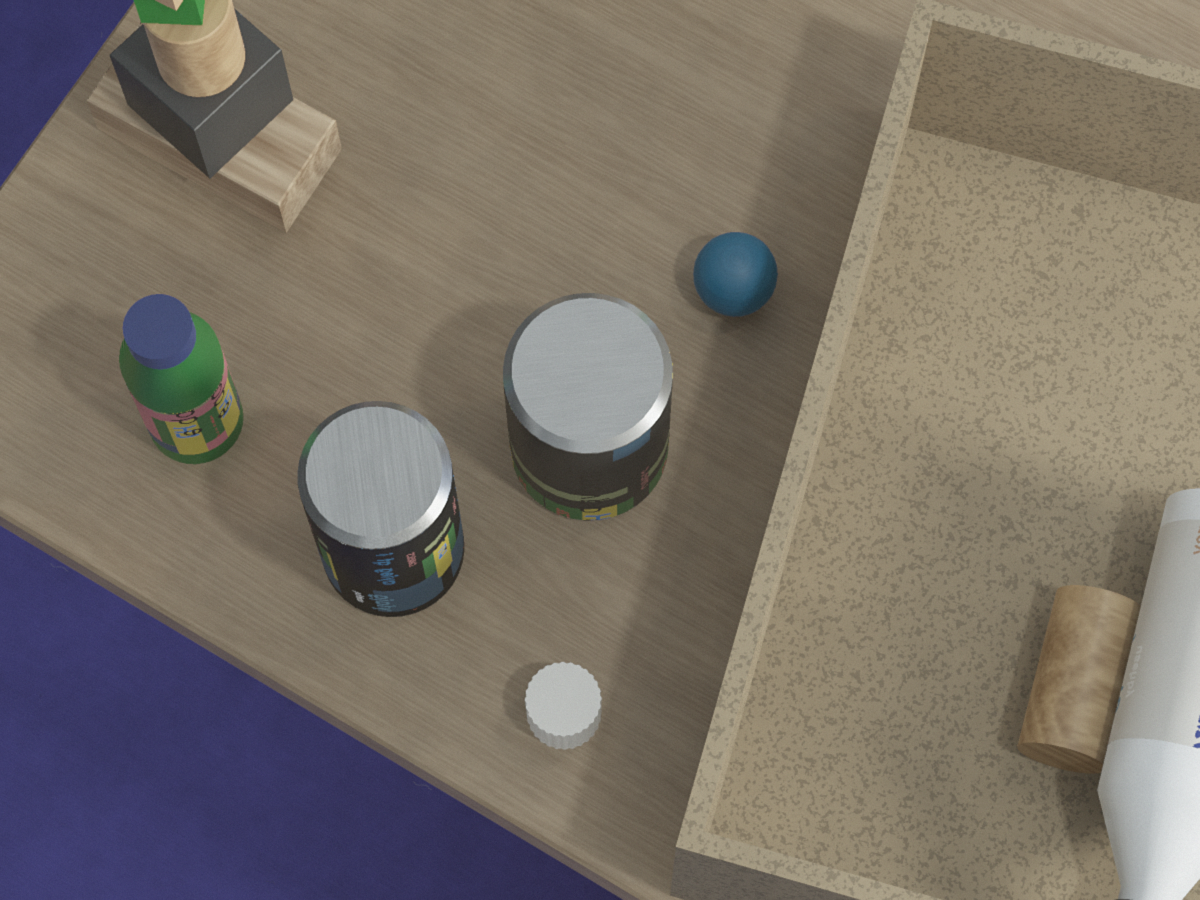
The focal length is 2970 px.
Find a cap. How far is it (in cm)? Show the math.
Position in the image: (563, 705)
Edge pixels: (563, 662), (563, 748)
Size in the image = 748 − 662 = 86 px
Physical size ≈ 3.9 cm
Distance = focal length × physical size / size in the image = 2970 × 3.9 / 86 = 134.7 cm
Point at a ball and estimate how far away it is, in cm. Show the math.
Position in the image: (735, 274)
Edge pixels: (706, 304), (765, 244)
Size in the image = √((765 − 706)² + (304 − 244)²) = 84 px
Physical size ≈ 3.9 cm
Distance = focal length × physical size / size in the image = 2970 × 3.9 / 84 = 137.9 cm
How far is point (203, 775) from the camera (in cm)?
213.3
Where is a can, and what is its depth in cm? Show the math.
Position in the image: (588, 405)
Edge pixels: (506, 407), (670, 407)
Size in the image = 670 − 506 = 164 px
Physical size ≈ 7.1 cm
Distance = focal length × physical size / size in the image = 2970 × 7.1 / 164 = 128.6 cm
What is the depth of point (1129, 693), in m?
1.301
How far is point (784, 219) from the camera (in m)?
1.430
